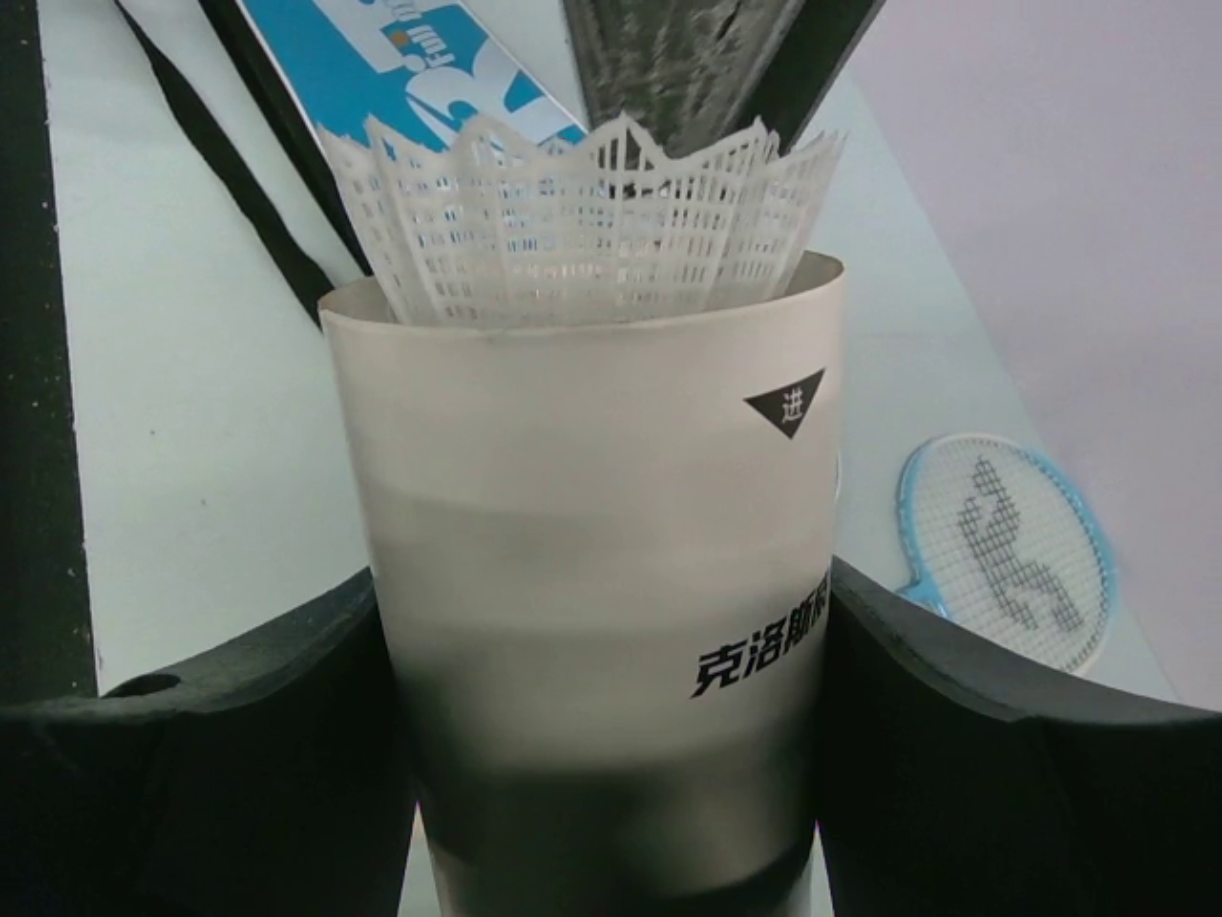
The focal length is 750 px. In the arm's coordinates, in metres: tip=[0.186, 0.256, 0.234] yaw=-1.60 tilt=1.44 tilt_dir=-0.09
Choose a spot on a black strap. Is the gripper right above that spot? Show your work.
Black strap: at (188, 106)
Where the gripper would land: (386, 738)
Gap right in the image ≈ -0.161 m
Gap up in the image ≈ 0.309 m
Image right, in the arm's axes = (cos(yaw), sin(yaw)) = (cos(-1.60), sin(-1.60)) = (-0.029, -1.000)
Image up, in the arm's axes = (-sin(yaw), cos(yaw)) = (1.000, -0.029)
Move = gap right × image right + gap up × image up = -0.161 × (-0.029, -1.000) + 0.309 × (1.000, -0.029) = (0.314, 0.152) m
New position = tip + move = (0.186, 0.256) + (0.314, 0.152) = (0.500, 0.408) m
Length of the move = √(0.314² + 0.152²) = 0.349 m
Lined up (within 0.02 m)? 0.349 ≥ 0.02, so no
